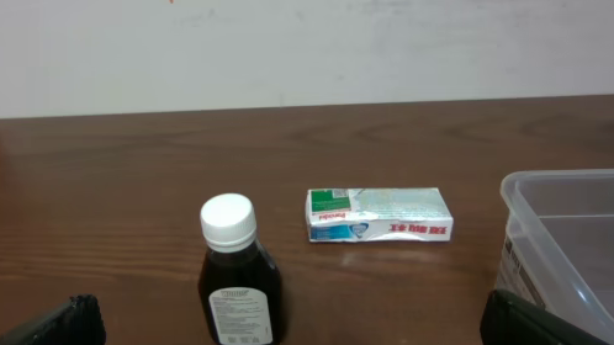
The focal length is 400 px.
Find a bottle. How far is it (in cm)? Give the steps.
Position in the image: (239, 282)
Opposite edges: (200, 276), (277, 270)
Apparent span = sqrt((277 - 200)^2 + (276 - 270)^2) = 77 px
Real span ≈ 4.7 cm
Distance from the camera = focal length * real span / apparent span = 400 * 4.7 / 77 = 24.4 cm
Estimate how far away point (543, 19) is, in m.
0.513
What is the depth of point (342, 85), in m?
0.582
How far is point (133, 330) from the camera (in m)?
0.290
